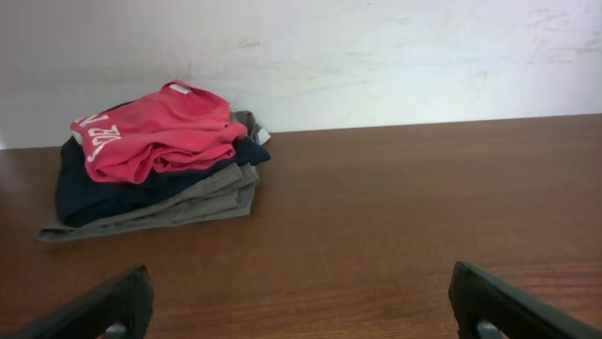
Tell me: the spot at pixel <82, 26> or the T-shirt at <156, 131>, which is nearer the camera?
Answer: The T-shirt at <156, 131> is nearer the lens.
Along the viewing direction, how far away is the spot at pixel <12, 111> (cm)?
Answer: About 56.7 cm from the camera.
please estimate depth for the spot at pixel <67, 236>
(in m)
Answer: Approximately 0.364 m.
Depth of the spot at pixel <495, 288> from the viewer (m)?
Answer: Close to 0.074 m.
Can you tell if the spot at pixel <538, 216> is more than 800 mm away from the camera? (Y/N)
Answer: N.
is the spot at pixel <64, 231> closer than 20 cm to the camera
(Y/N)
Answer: N.
